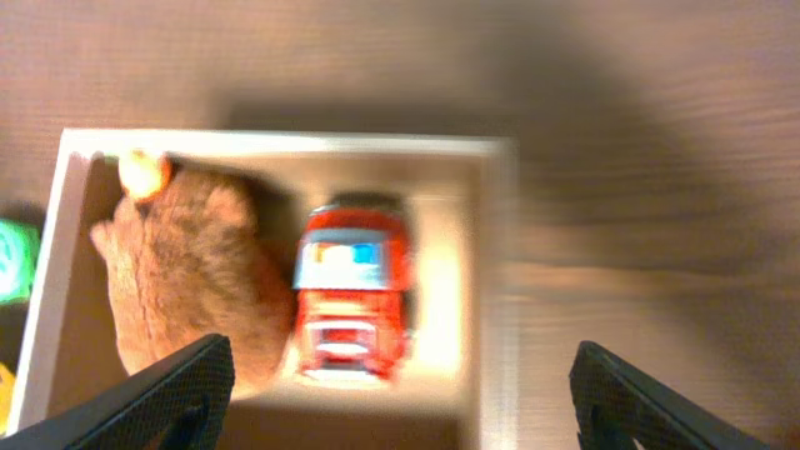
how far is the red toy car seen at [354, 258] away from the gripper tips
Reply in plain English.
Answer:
Straight-line range from the fingertips to the red toy car seen at [354, 258]: 9.0 centimeters.
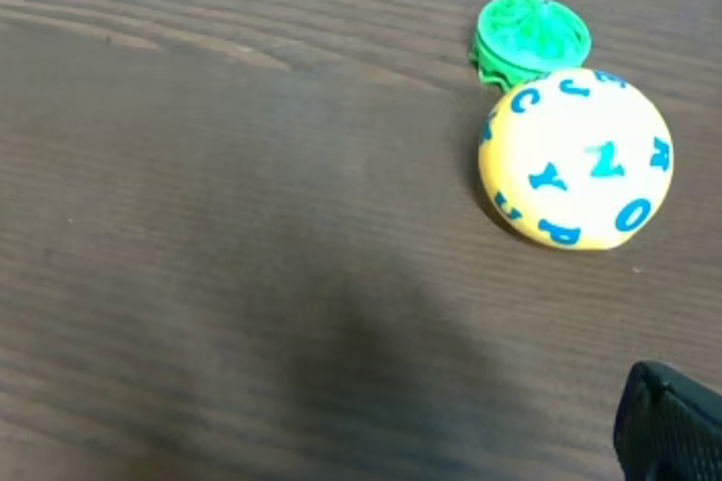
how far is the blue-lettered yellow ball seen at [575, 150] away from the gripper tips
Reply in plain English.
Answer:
Straight-line range from the fingertips to the blue-lettered yellow ball seen at [575, 150]: 15.6 centimeters.
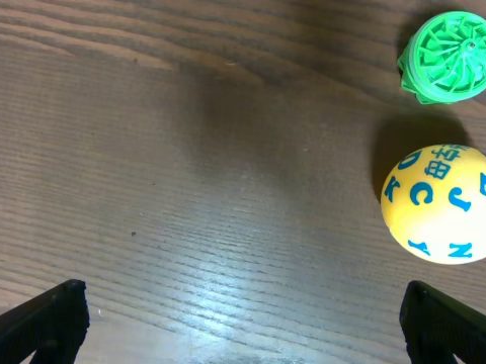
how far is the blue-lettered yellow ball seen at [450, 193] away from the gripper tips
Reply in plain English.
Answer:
Straight-line range from the fingertips to the blue-lettered yellow ball seen at [450, 193]: 12.3 centimeters.
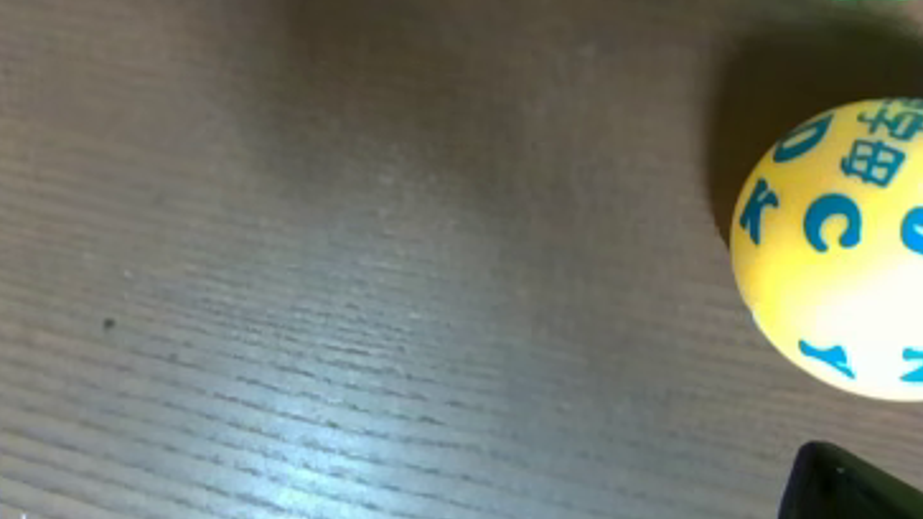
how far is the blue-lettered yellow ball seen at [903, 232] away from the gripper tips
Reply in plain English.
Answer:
Straight-line range from the fingertips to the blue-lettered yellow ball seen at [903, 232]: 12.2 centimeters.
